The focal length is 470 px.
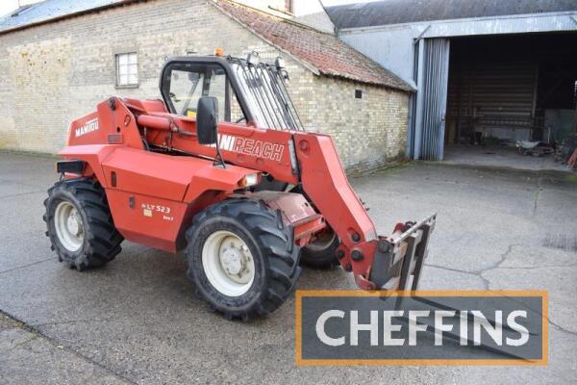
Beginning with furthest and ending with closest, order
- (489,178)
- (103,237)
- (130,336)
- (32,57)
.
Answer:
(32,57), (489,178), (103,237), (130,336)

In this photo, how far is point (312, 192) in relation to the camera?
3932 mm

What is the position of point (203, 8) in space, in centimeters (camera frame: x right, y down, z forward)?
(-205, -443, 1141)

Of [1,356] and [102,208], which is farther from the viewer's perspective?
[102,208]

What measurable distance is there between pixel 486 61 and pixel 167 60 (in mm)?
21461

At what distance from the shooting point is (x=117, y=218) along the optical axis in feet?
15.2

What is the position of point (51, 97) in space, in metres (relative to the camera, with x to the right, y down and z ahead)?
(-7.85, -3.14, 15.73)

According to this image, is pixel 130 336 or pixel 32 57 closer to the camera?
pixel 130 336

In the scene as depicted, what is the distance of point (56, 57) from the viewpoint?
15258mm

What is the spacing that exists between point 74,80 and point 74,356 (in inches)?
530

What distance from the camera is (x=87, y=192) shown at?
190 inches

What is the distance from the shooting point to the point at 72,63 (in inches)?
583

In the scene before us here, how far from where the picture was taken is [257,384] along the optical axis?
306cm

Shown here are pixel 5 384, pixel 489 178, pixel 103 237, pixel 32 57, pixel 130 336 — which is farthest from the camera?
pixel 32 57

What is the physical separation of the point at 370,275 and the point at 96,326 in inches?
86.8

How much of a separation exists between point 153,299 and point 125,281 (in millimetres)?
594

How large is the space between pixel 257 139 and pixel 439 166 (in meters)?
11.5

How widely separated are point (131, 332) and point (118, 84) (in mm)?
11382

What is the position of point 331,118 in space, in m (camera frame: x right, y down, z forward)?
(0.98, -1.68, 10.87)

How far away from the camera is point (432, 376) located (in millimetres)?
3197

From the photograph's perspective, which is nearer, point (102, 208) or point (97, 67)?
point (102, 208)

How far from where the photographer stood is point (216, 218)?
150 inches

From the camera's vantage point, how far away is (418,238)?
3891 mm
